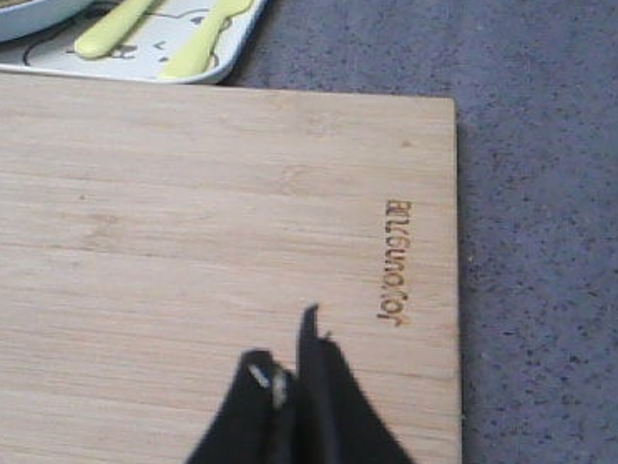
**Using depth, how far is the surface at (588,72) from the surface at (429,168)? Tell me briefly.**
About 6.1 inches.

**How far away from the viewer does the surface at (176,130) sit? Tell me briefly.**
15.1 inches.

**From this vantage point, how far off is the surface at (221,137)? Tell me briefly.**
Close to 15.0 inches.

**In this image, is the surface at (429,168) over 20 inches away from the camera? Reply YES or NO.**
NO

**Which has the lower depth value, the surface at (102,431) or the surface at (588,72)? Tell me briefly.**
The surface at (102,431), by the look of it.

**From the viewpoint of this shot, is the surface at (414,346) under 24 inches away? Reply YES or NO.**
YES

